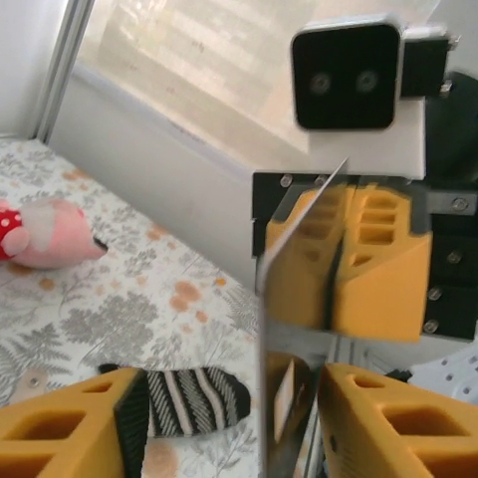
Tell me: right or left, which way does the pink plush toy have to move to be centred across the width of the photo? right
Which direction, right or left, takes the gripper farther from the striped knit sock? right
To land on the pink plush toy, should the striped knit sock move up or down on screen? up
